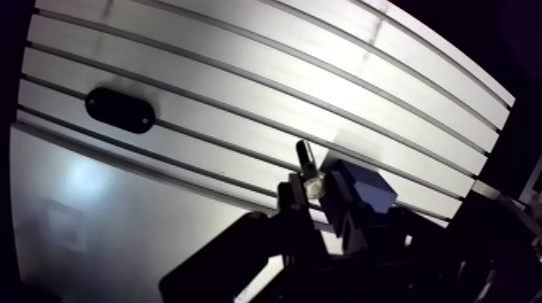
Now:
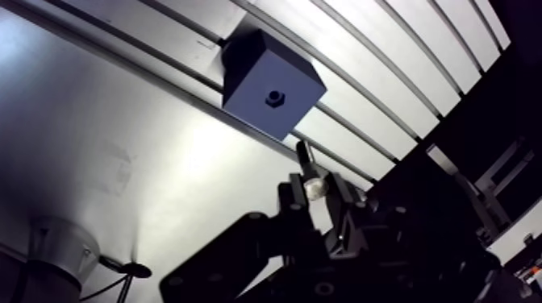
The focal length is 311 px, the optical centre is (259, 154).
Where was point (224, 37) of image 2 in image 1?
hidden
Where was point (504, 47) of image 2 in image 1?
[511, 105]
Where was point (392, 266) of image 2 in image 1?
on the gripper
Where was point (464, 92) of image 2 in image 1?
[488, 151]
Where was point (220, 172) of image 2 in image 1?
hidden
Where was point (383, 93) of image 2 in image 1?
[430, 175]
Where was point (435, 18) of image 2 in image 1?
[456, 108]
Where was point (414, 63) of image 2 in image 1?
[448, 146]
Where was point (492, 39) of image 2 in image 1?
[500, 102]
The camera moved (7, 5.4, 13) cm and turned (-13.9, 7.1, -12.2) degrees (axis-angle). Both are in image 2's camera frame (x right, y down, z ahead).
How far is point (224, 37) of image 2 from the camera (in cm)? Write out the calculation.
In image 1: hidden, so can't triangulate
Estimated depth: about 32.0 cm
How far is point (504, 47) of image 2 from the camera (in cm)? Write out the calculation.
In image 1: (511, 105)
Lens distortion: too large to triangulate
Estimated depth: about 33.5 cm
